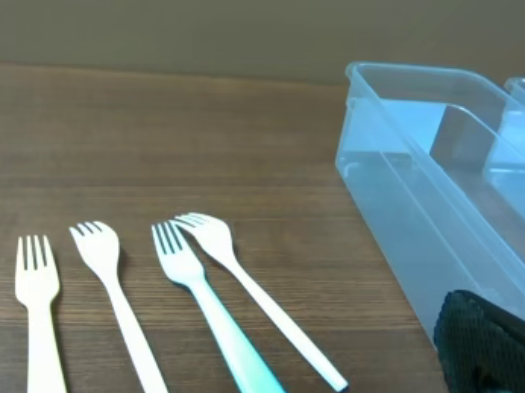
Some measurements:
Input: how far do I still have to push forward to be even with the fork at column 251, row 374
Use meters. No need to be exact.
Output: Looks like 0.11 meters.
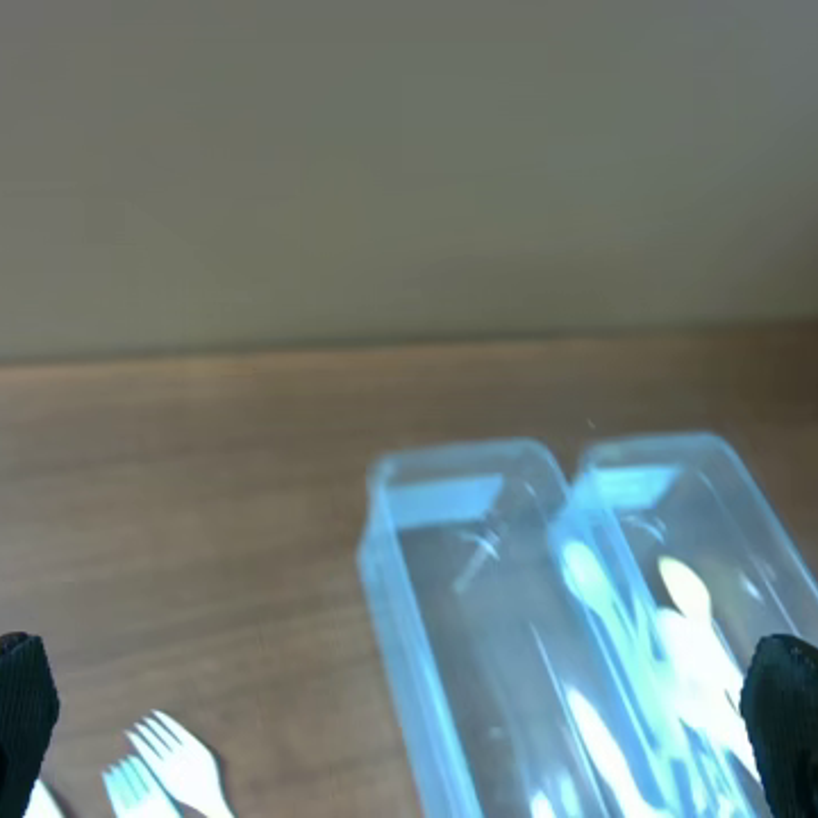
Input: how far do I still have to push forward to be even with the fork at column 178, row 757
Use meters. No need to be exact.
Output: Looks like 0.22 meters.
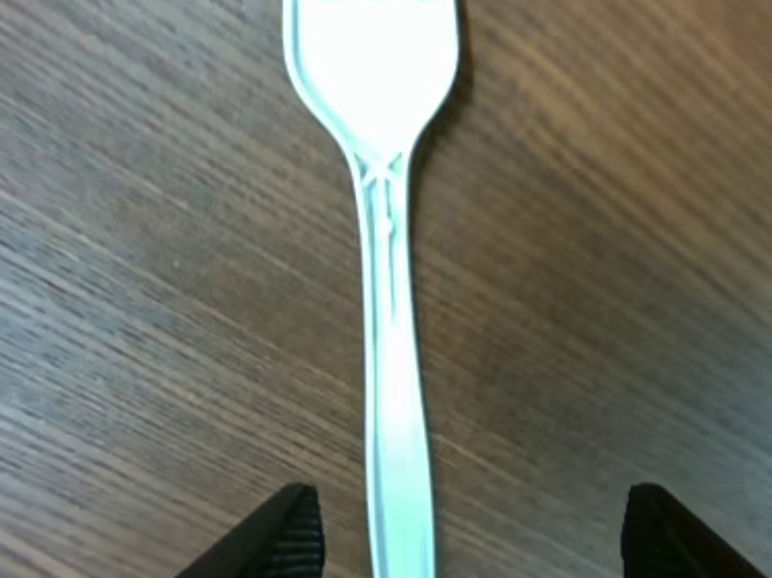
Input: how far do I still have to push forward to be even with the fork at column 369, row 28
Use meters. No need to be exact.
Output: Looks like 0.04 meters.
